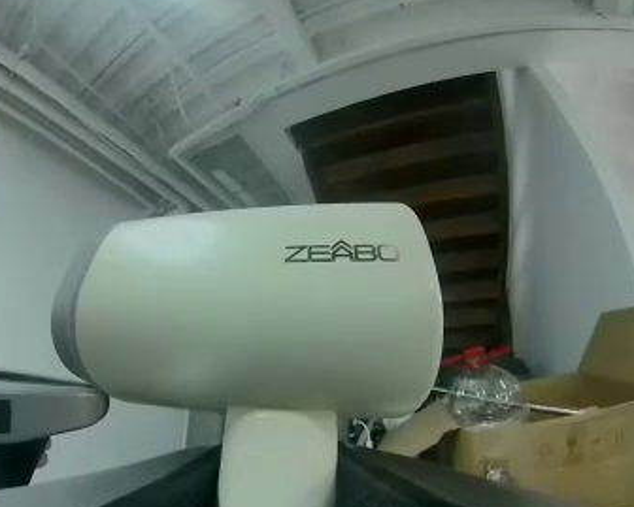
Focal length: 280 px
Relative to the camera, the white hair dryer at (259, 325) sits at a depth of 7.7 centimeters.
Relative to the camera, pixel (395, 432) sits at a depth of 89.0 centimeters.
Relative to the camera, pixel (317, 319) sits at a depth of 7.8 centimeters.
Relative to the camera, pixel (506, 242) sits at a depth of 190.6 centimeters.
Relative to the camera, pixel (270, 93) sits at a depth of 153.1 centimeters.
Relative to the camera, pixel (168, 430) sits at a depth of 192.0 centimeters.
